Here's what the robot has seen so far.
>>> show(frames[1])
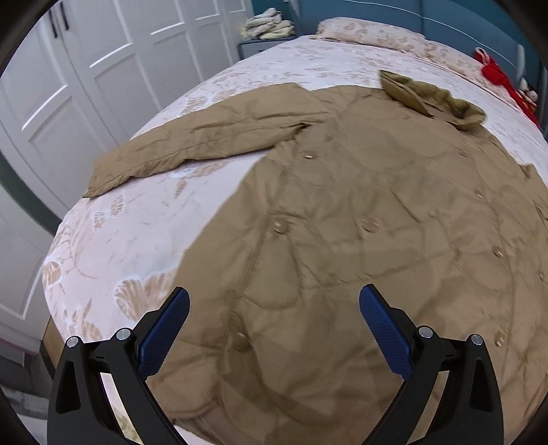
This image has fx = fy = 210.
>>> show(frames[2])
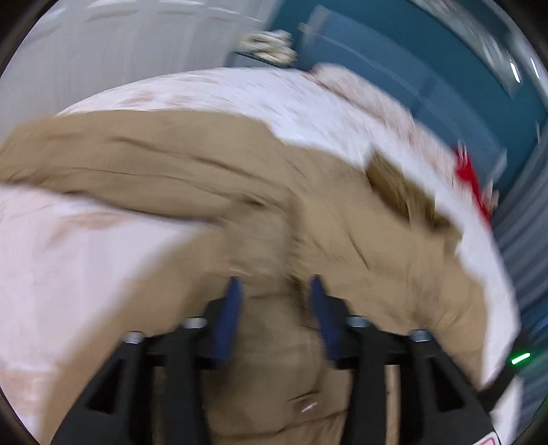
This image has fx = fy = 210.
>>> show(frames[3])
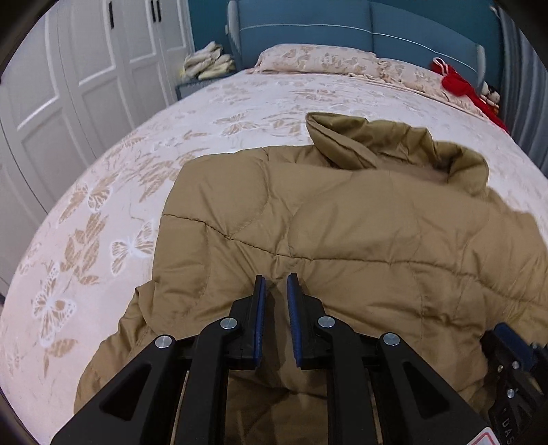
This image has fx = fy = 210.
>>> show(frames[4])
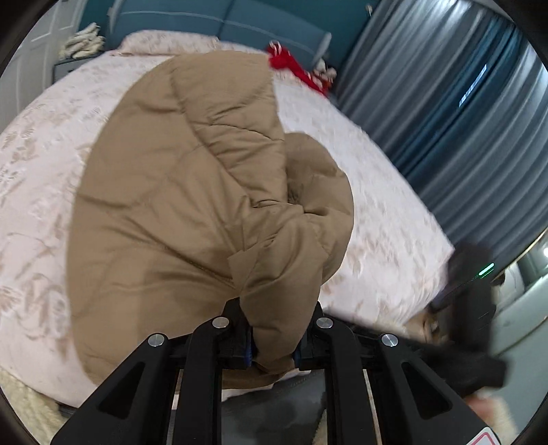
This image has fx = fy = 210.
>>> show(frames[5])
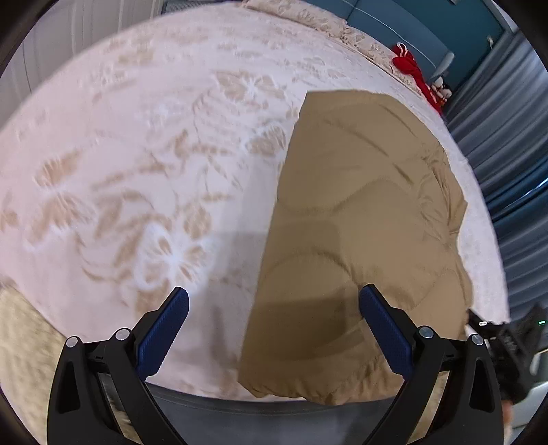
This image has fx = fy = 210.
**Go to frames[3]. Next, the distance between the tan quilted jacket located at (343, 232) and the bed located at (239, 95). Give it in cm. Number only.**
60.3

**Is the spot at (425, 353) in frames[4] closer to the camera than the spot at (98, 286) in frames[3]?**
Yes

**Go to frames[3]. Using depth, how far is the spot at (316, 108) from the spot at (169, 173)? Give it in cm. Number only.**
34.0

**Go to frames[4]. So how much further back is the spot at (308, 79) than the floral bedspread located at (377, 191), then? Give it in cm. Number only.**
67.2

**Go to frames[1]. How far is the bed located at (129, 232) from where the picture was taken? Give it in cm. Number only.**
21.4

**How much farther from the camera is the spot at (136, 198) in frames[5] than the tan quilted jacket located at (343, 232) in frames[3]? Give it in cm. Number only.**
4.4

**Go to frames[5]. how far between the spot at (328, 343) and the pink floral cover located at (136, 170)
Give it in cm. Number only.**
21.9

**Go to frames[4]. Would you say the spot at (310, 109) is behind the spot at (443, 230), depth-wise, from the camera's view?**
No

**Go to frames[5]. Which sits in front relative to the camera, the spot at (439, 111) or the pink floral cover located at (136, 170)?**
pink floral cover located at (136, 170)

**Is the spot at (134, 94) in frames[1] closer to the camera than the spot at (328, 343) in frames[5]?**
No

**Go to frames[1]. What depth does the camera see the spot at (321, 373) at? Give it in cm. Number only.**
11.0

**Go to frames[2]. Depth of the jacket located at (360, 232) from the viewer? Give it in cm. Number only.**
21.8

